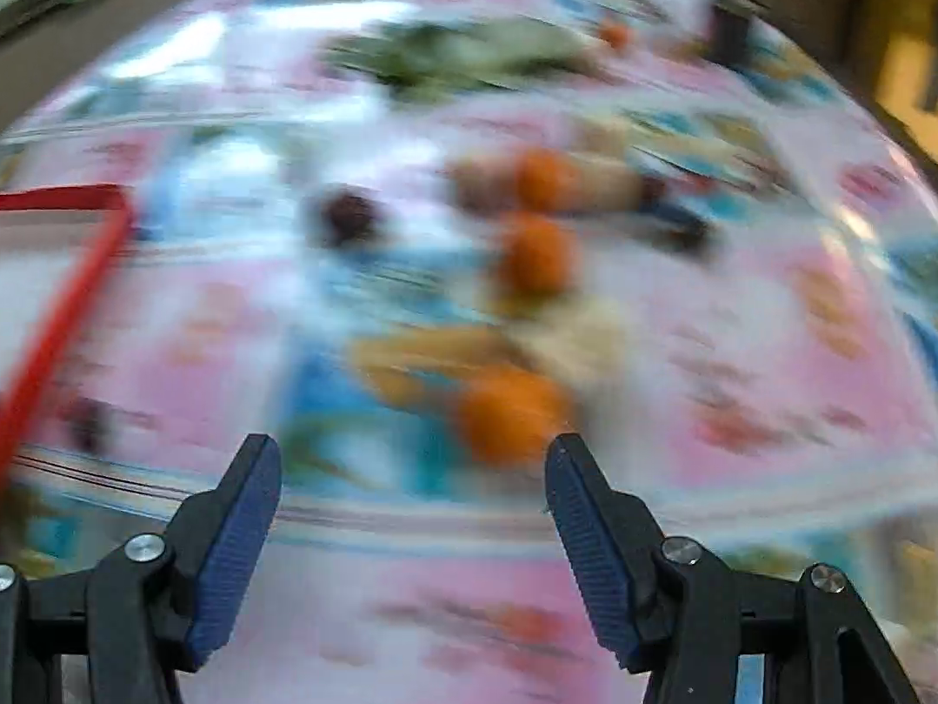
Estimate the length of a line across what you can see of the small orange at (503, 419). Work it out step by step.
Physical size ≈ 3.3 cm
Edges: (471, 454), (544, 377)
Size in the image = √((544 - 471)² + (454 - 377)²) = 106 px
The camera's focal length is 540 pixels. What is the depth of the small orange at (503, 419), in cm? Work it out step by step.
Distance = focal length · physical size / size in the image = 540 · 3.3 / 106 = 16.8 cm
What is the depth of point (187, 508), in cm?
8.4
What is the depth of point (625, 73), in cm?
35.6
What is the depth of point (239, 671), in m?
0.135
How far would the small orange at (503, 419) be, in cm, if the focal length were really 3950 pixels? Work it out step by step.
Distance = focal length · physical size / size in the image = 3950 · 3.3 / 106 = 123.0 cm
